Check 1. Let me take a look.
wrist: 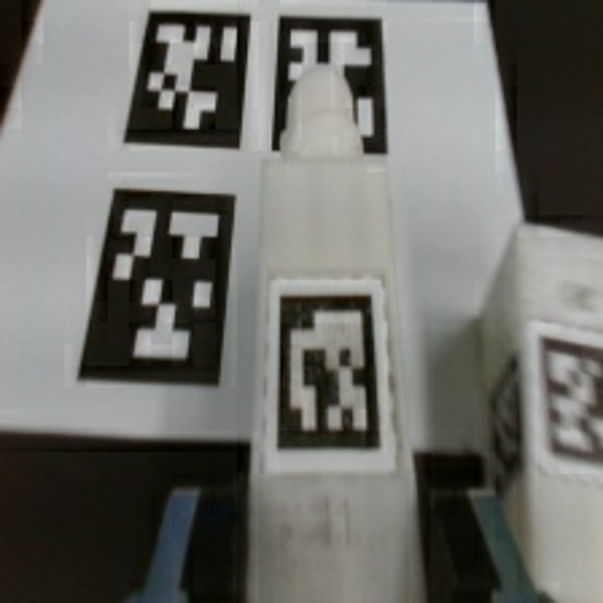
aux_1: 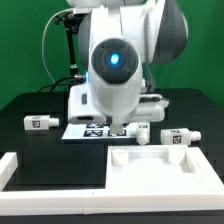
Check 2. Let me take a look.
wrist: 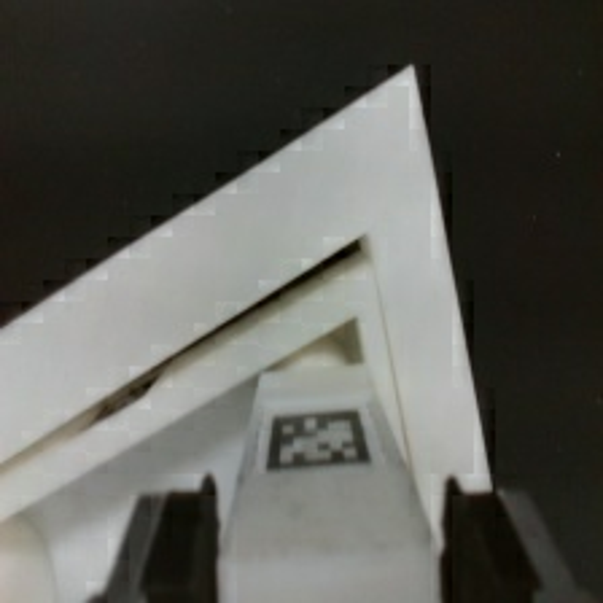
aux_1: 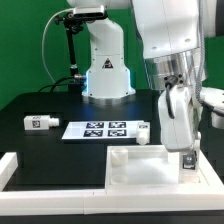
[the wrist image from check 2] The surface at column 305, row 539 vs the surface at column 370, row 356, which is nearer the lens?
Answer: the surface at column 305, row 539
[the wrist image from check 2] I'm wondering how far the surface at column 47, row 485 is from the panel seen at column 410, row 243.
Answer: roughly 11.1 centimeters
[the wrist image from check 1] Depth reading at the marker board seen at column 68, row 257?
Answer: roughly 15.9 centimeters
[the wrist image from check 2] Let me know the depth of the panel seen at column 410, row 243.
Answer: roughly 11.6 centimeters
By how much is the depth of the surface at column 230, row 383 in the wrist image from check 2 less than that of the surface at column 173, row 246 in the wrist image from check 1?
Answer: 4.0 centimeters
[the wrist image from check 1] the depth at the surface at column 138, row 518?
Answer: roughly 13.1 centimeters
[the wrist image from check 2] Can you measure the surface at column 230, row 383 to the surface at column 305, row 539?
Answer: roughly 5.6 centimeters
